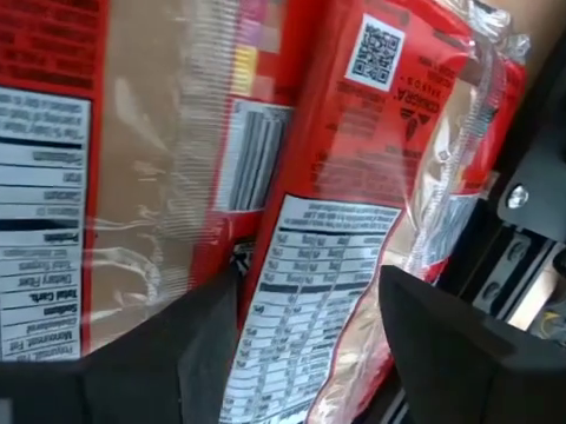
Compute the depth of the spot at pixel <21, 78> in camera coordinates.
I'd say 6.5 centimeters.
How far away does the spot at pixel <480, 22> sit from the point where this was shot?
About 11.1 centimeters.
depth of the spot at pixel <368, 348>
The camera is 13.8 centimeters from the spot at pixel <368, 348>.
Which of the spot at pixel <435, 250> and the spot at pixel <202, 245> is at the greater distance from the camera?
Farther: the spot at pixel <435, 250>
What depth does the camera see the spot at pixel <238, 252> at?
Maybe 9.7 centimeters.
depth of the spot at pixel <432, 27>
That's 9.3 centimeters.
